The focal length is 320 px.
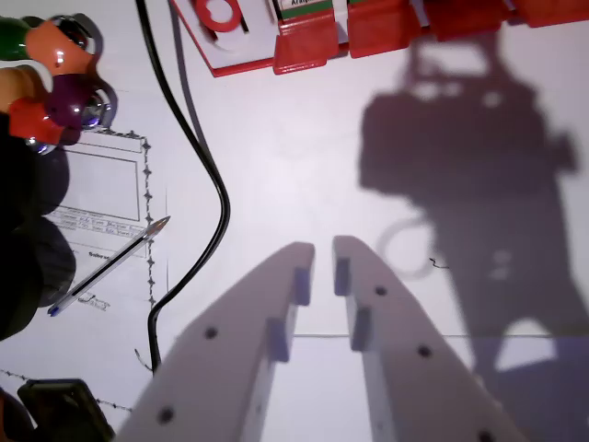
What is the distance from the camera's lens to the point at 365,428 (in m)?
0.24

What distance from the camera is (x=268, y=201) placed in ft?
0.64

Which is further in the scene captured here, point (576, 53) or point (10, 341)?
point (10, 341)

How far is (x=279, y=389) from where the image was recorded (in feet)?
0.79

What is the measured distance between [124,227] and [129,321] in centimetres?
8.0

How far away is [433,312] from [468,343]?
0.101 ft

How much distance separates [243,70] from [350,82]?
56 millimetres

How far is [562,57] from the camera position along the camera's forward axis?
0.484 feet

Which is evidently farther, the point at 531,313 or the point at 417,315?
the point at 531,313

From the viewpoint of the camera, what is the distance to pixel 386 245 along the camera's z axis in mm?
191

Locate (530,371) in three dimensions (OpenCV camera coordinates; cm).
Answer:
(14.8, 10.3, 20.0)

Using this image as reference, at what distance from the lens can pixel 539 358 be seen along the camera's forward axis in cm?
19.6

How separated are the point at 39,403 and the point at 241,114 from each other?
0.33 meters

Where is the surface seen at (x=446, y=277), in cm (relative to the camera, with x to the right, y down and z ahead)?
(9.0, 4.1, 19.1)

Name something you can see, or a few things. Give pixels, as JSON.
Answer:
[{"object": "black cable", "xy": [207, 161]}]

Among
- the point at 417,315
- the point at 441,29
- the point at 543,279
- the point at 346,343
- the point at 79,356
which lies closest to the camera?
the point at 417,315

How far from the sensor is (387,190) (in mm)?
181

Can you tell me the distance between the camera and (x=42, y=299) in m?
0.26
